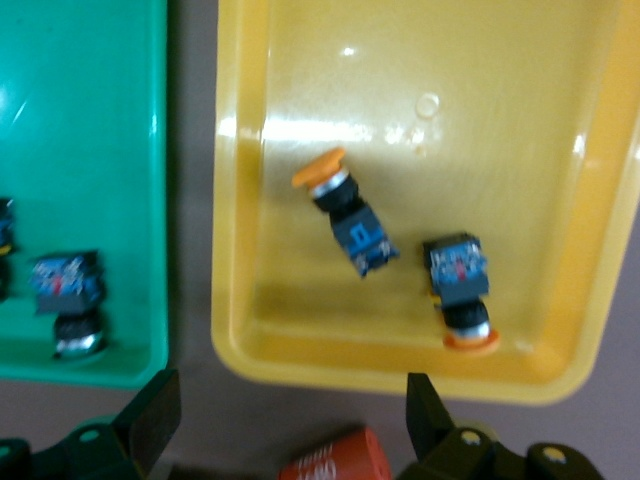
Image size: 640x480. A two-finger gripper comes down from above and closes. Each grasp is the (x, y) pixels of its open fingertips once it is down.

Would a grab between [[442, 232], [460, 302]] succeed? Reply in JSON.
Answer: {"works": false, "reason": "finger_hits_object"}

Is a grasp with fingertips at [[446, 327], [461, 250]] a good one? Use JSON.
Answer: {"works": false, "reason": "too_narrow"}

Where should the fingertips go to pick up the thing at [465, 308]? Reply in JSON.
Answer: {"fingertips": [[413, 299], [494, 279]]}

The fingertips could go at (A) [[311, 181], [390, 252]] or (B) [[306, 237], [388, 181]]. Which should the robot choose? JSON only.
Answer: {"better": "B", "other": "finger_hits_object"}

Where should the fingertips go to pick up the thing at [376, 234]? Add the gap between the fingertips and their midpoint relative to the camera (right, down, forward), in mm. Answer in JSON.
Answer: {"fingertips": [[315, 229], [378, 189]], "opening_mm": 51, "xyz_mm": [16, -22, 264]}

